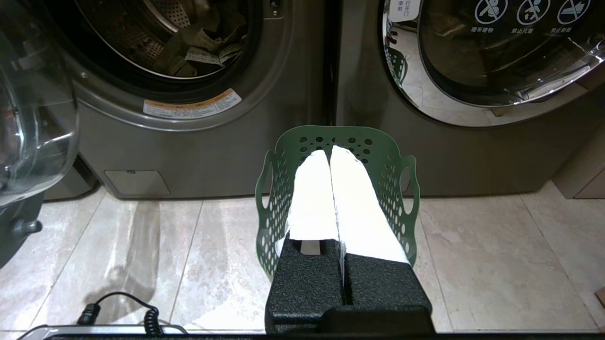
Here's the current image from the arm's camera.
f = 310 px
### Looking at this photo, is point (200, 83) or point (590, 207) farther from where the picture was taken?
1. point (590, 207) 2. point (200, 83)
1

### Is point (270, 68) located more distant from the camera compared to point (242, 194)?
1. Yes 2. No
2

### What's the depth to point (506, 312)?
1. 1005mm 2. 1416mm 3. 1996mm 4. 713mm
4

